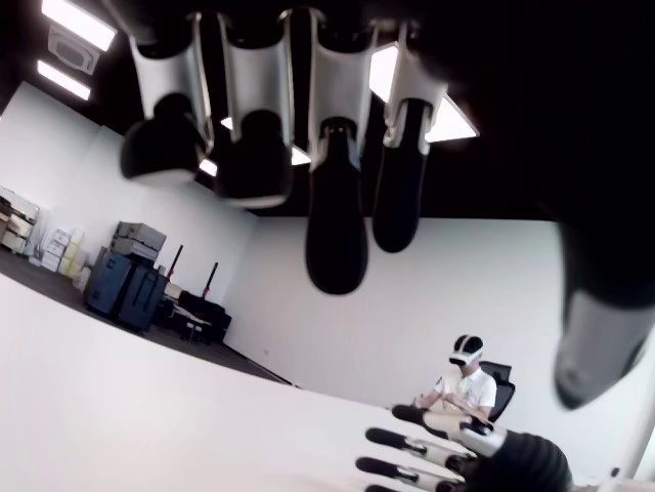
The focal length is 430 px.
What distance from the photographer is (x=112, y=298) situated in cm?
440.0

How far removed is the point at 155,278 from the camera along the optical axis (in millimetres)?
4639

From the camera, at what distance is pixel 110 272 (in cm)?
439.1

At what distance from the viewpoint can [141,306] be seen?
455.5 centimetres
